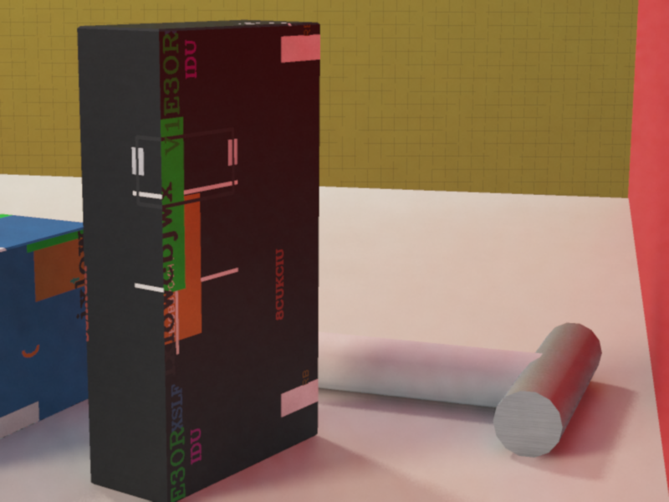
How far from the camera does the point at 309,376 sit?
0.531 metres

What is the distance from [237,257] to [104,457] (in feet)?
0.283

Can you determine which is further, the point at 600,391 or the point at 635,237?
the point at 635,237

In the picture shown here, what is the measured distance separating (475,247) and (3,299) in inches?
17.84

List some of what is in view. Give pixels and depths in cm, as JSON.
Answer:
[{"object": "box", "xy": [199, 248], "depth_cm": 46.5}]

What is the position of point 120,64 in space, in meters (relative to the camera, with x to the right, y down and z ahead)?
(-0.071, -0.062, 0.446)

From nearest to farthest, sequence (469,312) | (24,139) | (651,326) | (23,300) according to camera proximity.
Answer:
(23,300) < (651,326) < (469,312) < (24,139)

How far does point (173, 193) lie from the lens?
0.450 m

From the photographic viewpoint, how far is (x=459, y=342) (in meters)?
0.680

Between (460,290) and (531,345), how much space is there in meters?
0.122

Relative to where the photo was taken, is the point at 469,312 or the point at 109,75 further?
the point at 469,312

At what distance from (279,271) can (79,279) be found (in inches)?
4.28

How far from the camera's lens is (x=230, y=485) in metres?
0.488

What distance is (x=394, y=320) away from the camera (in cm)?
72.2

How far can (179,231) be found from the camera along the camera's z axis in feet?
1.492

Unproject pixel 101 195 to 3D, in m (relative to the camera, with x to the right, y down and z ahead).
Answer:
(-0.080, -0.019, 0.461)

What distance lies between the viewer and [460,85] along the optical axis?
10.889 feet

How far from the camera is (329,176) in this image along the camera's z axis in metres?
3.353
